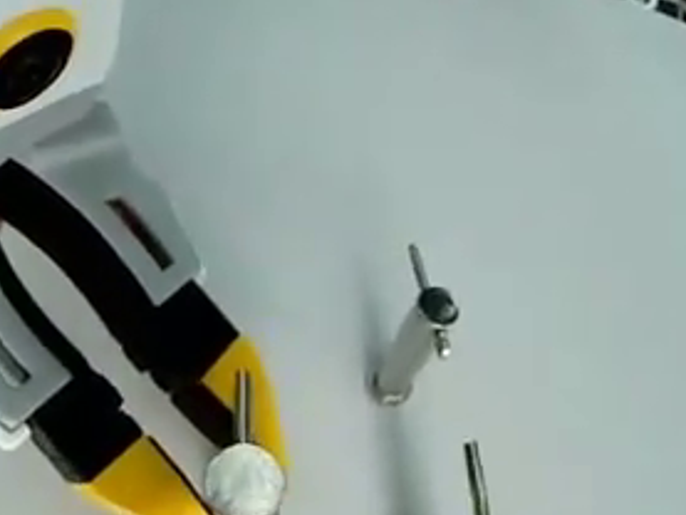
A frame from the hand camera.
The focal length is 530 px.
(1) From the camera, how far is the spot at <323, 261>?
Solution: 233 millimeters.
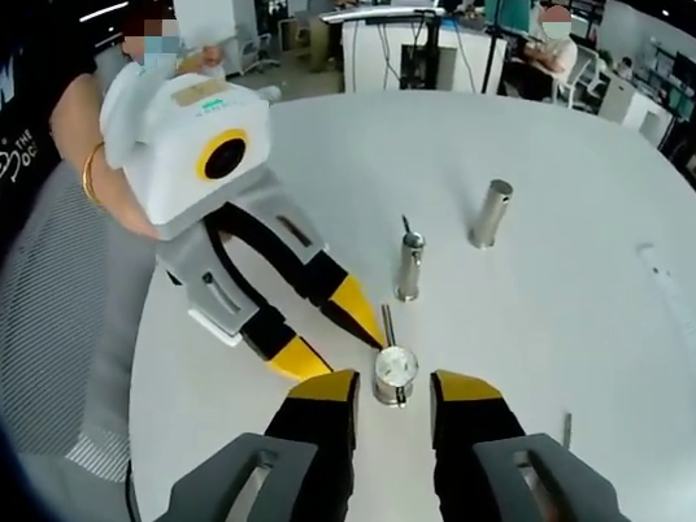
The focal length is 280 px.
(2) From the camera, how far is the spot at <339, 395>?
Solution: 89 millimeters.
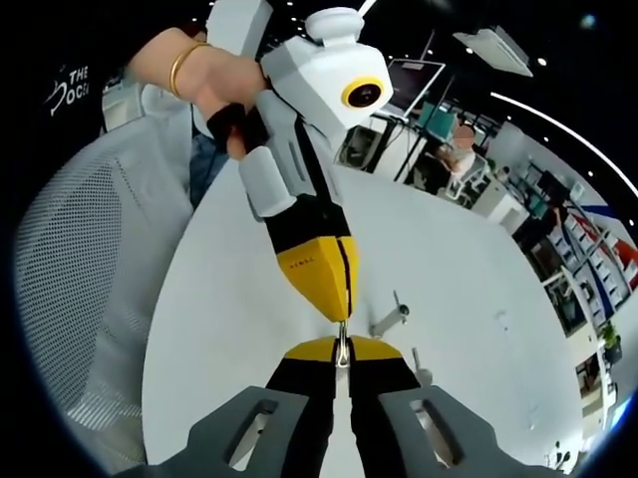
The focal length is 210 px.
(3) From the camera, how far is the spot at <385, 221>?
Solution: 416 millimeters.
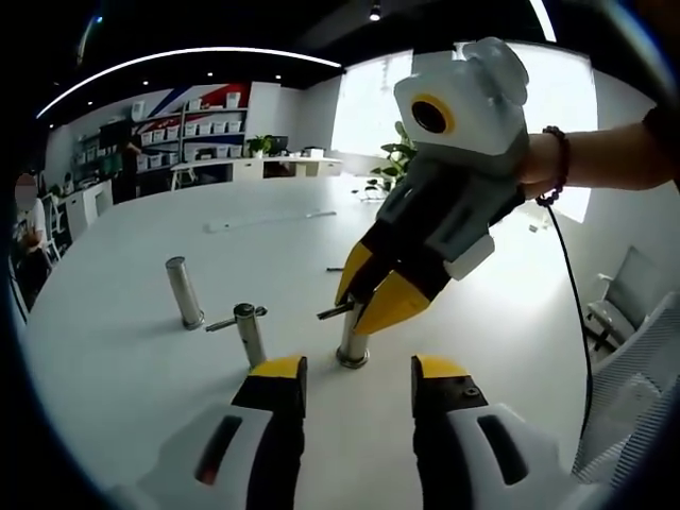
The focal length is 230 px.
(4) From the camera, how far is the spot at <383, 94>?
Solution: 3022 millimeters.
